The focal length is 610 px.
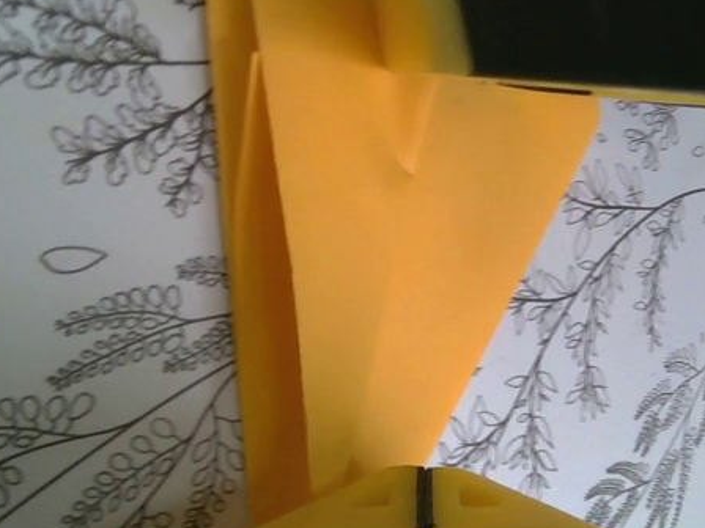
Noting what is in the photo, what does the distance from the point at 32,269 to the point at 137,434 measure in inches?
0.96

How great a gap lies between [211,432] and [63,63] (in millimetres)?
52

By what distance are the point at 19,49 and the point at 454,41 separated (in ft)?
0.170

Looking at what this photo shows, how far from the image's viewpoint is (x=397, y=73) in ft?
0.314

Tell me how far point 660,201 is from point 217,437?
0.417 ft

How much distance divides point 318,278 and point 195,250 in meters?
0.019

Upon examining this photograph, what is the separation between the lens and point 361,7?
0.330 feet

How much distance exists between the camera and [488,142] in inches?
4.67

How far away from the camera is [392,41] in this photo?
94 millimetres

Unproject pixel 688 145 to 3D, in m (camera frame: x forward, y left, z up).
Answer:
(0.164, -0.095, 0.034)

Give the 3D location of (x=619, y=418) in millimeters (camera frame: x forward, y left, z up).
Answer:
(140, -63, -37)

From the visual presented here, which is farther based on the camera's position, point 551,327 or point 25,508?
point 551,327

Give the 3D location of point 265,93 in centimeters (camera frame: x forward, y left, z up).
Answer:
(9.3, 1.3, 2.5)

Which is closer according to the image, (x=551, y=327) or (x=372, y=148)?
(x=372, y=148)

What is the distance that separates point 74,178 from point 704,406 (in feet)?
0.540

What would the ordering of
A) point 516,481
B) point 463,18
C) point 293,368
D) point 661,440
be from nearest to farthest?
1. point 463,18
2. point 293,368
3. point 516,481
4. point 661,440

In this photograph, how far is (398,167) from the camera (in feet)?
0.347

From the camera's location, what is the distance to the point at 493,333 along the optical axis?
0.387 ft

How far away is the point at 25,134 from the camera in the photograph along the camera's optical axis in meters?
0.077

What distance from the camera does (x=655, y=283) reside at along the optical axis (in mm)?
151

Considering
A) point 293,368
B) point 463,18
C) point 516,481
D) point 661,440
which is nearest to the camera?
point 463,18

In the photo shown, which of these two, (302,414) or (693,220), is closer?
(302,414)

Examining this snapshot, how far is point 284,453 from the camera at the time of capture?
92mm
